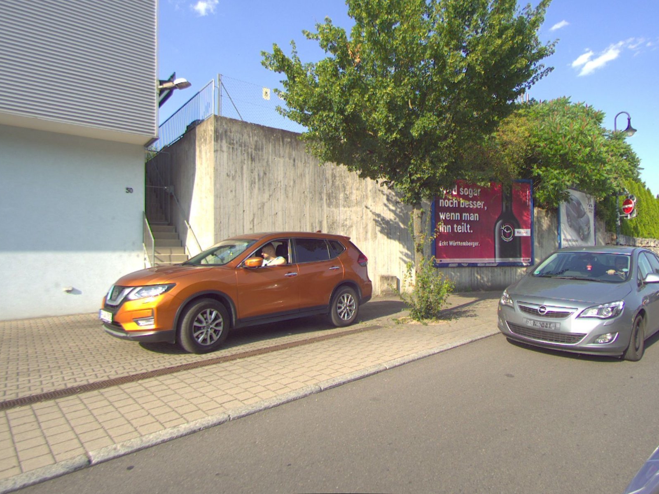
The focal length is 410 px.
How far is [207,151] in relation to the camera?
9.84 m

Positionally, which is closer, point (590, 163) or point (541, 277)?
point (541, 277)

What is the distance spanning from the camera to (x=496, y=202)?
12906 millimetres

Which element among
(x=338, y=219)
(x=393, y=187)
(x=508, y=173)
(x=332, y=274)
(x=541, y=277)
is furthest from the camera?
(x=508, y=173)

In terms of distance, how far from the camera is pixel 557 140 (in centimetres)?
1191

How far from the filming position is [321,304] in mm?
6954

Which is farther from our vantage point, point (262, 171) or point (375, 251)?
point (375, 251)

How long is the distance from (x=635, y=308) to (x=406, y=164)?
4.26 meters

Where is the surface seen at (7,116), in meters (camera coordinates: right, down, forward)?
(-6.52, -2.54, 8.51)

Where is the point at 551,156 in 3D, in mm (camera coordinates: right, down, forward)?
(7480, -2938, 13464)

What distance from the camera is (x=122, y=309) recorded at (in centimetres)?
531

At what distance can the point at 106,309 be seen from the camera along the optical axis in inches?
220

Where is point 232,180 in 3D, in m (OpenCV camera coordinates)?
(-2.29, -1.51, 9.78)

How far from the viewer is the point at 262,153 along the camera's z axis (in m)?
10.3

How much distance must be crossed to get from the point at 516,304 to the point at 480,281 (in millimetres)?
7400

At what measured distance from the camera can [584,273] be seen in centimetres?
694

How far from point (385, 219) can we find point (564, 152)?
6.16 m

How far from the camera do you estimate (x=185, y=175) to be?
11.1 meters

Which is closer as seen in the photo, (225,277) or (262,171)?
(225,277)

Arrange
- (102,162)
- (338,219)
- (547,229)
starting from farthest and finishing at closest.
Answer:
(547,229), (338,219), (102,162)

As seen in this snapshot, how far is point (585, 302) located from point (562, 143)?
833cm

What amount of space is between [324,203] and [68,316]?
258 inches

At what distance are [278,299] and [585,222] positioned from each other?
13840mm
